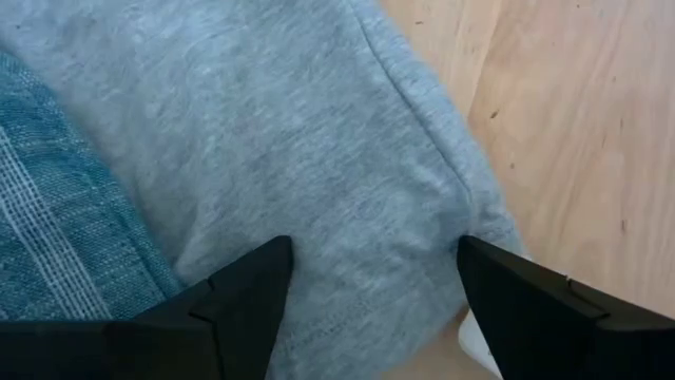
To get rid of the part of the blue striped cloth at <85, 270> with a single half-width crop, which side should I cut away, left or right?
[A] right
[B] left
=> [B]
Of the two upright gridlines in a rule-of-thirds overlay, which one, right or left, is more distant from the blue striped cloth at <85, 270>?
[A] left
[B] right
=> [B]
